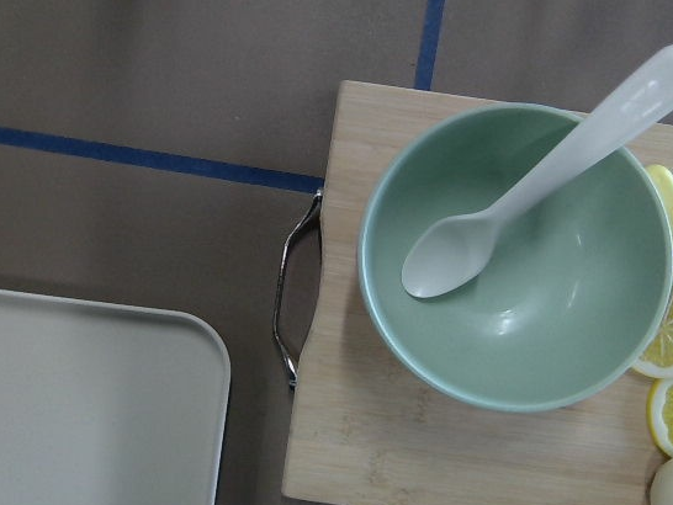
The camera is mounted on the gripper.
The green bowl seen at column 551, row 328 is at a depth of 28.5 centimetres.
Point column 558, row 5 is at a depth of 34.2 centimetres.
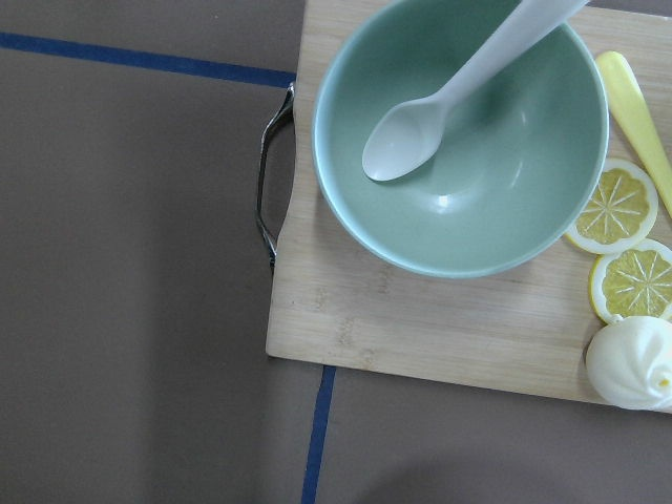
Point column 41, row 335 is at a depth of 33.8 centimetres.
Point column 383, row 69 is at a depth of 25.5 centimetres.
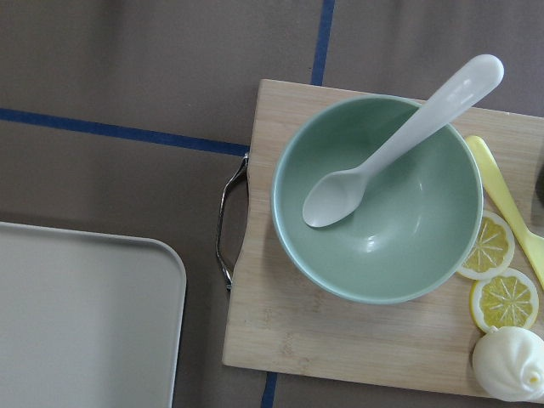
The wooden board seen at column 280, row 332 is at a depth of 32.1 centimetres.
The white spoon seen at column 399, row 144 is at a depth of 25.8 centimetres.
